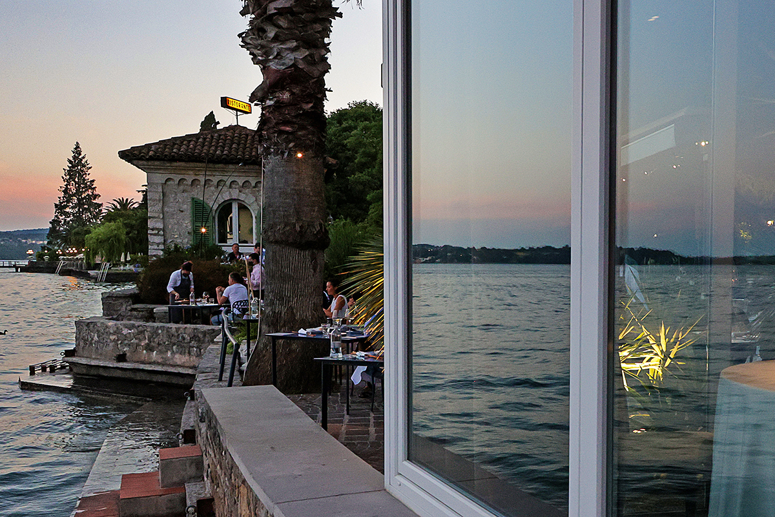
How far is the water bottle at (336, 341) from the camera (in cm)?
537.9
